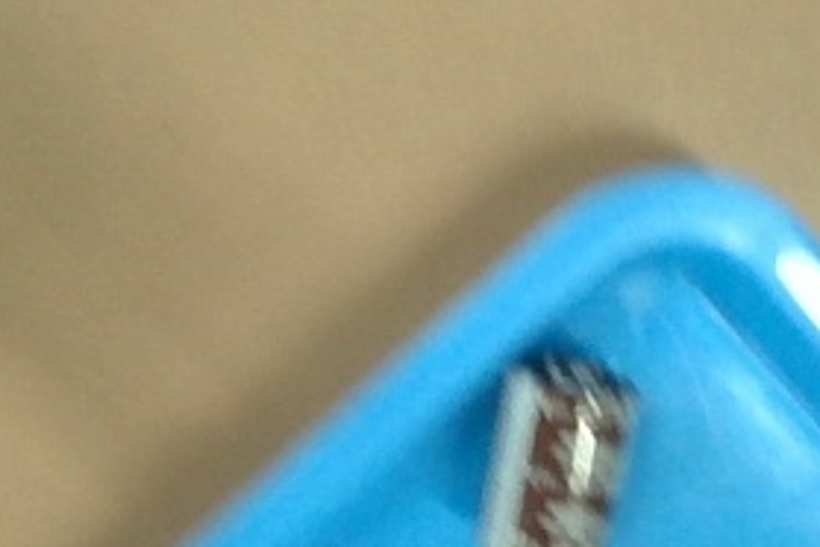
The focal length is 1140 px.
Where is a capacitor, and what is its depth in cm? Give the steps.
Position in the image: (571, 410)
Edge pixels: (493, 459), (620, 481)
Size in pixels = √((620 − 493)² + (481 − 459)²) = 129 px
True size ≈ 2.9 cm
Depth = focal length × true size ÷ size in pixels = 1140 × 2.9 ÷ 129 = 25.6 cm
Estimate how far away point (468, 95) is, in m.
0.264
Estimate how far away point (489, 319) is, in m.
0.243
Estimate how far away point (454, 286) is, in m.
0.274
